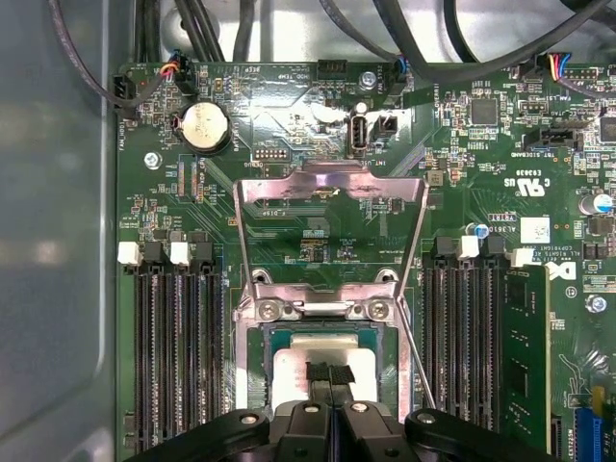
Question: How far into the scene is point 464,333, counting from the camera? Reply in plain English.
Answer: From the viewpoint of this photo, point 464,333 is 0.165 meters away.

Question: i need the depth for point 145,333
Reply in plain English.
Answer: Point 145,333 lies at roughly 0.164 meters from the camera.

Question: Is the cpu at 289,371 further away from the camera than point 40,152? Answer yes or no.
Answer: yes

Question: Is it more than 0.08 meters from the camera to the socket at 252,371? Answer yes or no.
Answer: yes

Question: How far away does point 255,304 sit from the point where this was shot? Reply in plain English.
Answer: The distance between the lens and point 255,304 is 0.163 meters.

